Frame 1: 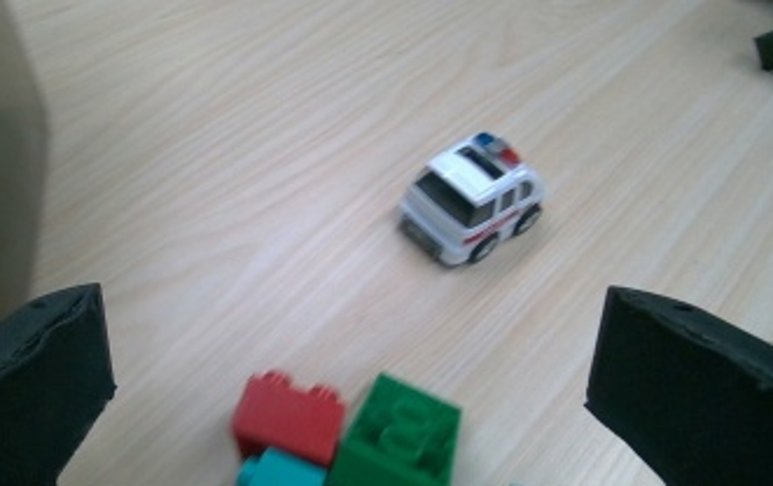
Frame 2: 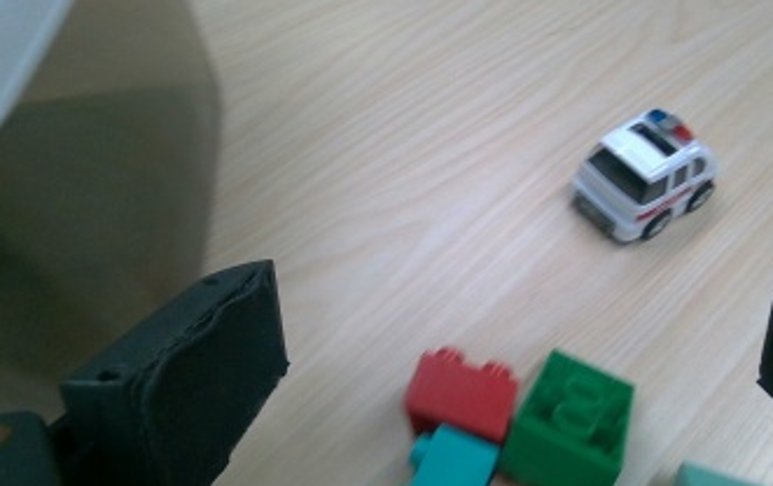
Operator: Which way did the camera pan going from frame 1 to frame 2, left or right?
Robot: left
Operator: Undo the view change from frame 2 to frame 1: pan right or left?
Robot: left
